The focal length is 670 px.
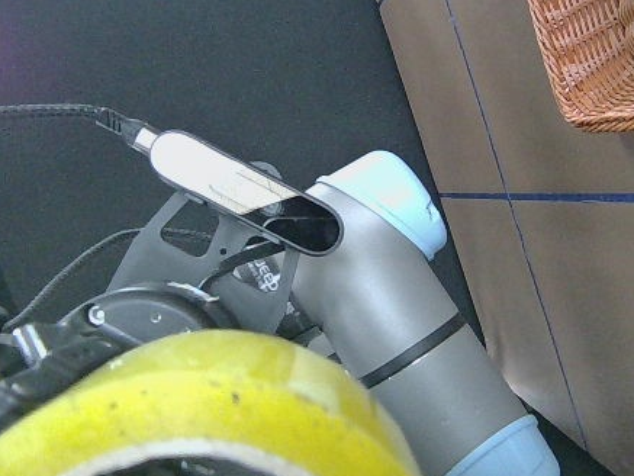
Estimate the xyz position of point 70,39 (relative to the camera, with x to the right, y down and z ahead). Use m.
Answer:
(-0.477, -0.384, 1.315)

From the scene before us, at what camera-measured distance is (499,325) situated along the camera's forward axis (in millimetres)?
1242

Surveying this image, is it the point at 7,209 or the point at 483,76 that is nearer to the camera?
the point at 483,76

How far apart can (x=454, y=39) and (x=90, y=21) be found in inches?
29.33

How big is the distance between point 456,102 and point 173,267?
2.625ft

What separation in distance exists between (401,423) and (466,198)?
82.7 cm

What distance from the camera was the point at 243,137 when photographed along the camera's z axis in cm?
135.2

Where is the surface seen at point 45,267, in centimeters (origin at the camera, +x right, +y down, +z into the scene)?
(-52.1, 5.6, 133.2)

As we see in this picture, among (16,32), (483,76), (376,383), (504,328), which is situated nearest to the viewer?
(376,383)

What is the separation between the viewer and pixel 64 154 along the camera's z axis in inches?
51.65

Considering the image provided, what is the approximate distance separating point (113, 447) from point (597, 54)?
0.518m

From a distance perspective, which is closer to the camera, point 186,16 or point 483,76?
point 483,76

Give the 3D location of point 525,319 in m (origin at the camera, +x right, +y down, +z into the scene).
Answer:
(0.337, 0.133, 1.072)

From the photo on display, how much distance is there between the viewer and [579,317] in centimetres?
85.3

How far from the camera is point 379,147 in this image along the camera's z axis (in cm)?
136.4

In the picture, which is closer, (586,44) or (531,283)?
(586,44)

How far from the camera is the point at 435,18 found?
0.999m

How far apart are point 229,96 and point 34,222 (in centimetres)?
44.6

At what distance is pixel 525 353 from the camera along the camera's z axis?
44.66 inches

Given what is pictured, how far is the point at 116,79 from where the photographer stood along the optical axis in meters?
1.327

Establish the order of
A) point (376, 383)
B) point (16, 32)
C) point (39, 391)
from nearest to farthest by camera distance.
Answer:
point (39, 391), point (376, 383), point (16, 32)

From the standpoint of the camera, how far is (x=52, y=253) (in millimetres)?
1330

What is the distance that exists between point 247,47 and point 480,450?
1093 mm
